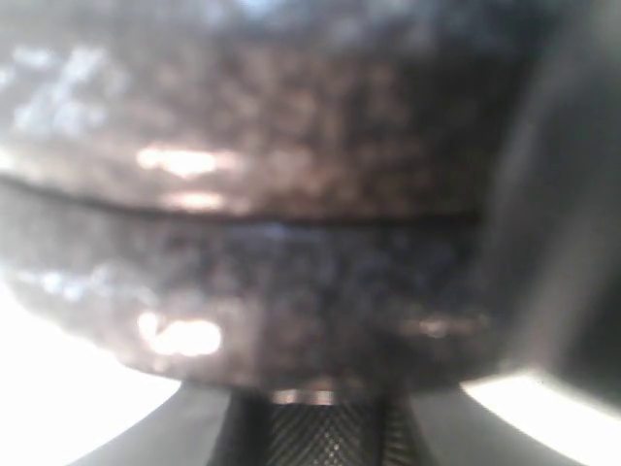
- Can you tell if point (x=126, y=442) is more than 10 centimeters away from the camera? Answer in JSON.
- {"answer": false}
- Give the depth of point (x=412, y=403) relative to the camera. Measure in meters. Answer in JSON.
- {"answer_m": 0.074}
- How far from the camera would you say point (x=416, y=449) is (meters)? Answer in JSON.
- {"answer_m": 0.062}
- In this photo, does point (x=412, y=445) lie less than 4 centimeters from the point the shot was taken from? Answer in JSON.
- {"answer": false}
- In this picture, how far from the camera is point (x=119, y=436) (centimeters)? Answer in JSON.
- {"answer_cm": 6.6}
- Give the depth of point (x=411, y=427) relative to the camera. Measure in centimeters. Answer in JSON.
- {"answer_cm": 6.8}
